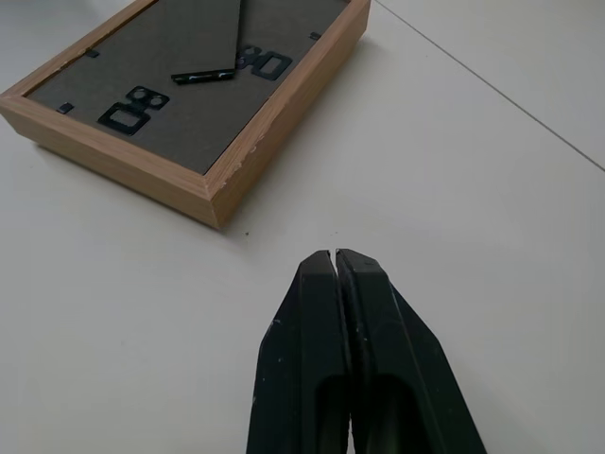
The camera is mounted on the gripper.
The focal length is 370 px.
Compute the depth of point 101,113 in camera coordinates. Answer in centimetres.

16.6

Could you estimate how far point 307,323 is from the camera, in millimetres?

66

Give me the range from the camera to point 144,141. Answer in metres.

0.157

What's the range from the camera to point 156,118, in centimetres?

16.4

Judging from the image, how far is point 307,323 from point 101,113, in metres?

0.150

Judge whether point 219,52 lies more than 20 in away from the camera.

No

